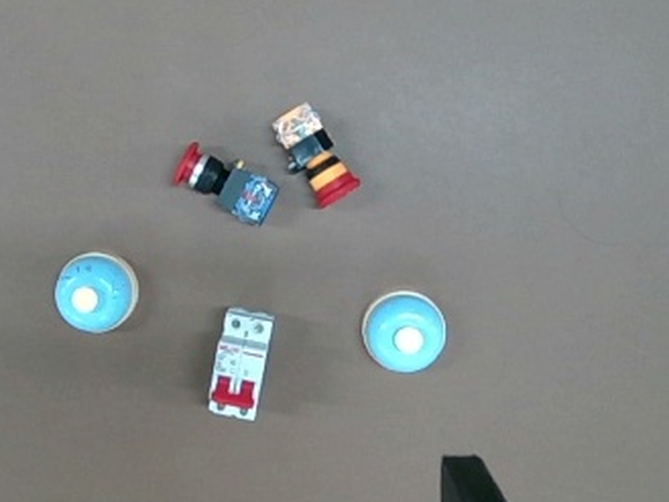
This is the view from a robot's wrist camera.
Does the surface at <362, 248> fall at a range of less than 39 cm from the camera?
No.
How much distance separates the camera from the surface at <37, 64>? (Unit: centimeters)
About 61 cm.
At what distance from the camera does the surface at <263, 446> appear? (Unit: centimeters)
About 65 cm.
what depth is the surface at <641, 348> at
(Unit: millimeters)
About 643 mm.
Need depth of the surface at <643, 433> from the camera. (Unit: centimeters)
About 65 cm.
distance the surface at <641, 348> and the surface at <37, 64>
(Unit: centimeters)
About 53 cm.
